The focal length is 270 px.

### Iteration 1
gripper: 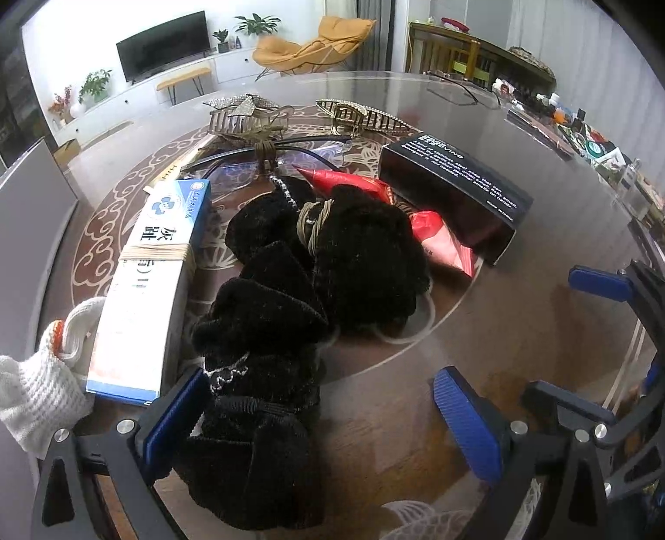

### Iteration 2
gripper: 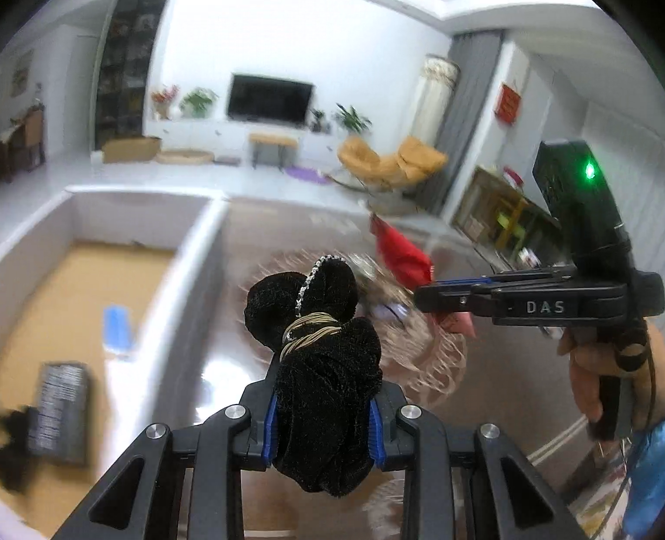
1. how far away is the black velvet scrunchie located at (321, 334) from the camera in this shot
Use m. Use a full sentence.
From the lens, the black velvet scrunchie located at (321, 334) is about 0.109 meters away.
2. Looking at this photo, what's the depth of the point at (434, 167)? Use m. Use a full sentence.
The point at (434, 167) is at a depth of 2.209 meters.
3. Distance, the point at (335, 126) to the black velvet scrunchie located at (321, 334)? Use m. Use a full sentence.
The vector from the point at (335, 126) to the black velvet scrunchie located at (321, 334) has a length of 3.230 meters.
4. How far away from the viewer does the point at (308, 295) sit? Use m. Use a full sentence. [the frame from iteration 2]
The estimated depth of the point at (308, 295) from the camera is 0.128 meters.
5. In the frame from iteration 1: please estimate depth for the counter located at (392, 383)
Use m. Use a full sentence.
The counter located at (392, 383) sits 0.115 meters from the camera.
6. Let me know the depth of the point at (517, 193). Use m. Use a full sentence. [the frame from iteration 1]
In camera coordinates, the point at (517, 193) has a depth of 0.152 meters.
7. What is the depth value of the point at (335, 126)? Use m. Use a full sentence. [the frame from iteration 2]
The point at (335, 126) appears at a camera distance of 2.846 meters.
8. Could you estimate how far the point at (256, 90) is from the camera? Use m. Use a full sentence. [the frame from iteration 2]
The scene depth at the point at (256, 90) is 2.453 meters.
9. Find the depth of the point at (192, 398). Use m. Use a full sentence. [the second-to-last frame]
The range from the camera to the point at (192, 398) is 0.083 meters.
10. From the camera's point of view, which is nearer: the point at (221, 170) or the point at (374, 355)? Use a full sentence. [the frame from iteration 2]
Comparing the point at (221, 170) with the point at (374, 355), the nearer to the camera is the point at (374, 355).
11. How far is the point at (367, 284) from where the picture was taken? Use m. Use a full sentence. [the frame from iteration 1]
Seen from the camera, the point at (367, 284) lies at a depth of 0.111 meters.
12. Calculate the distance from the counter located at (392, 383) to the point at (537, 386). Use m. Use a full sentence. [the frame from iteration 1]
Measured point to point, the counter located at (392, 383) and the point at (537, 386) are 0.077 meters apart.
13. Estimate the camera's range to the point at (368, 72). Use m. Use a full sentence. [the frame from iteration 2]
The point at (368, 72) lies at roughly 2.480 meters from the camera.
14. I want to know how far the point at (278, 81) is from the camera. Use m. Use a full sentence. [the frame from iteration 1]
The point at (278, 81) sits 0.431 meters from the camera.
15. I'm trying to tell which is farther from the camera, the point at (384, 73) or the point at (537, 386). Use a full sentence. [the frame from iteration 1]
In terms of distance to the camera, between the point at (384, 73) and the point at (537, 386) the larger belongs to the point at (384, 73).
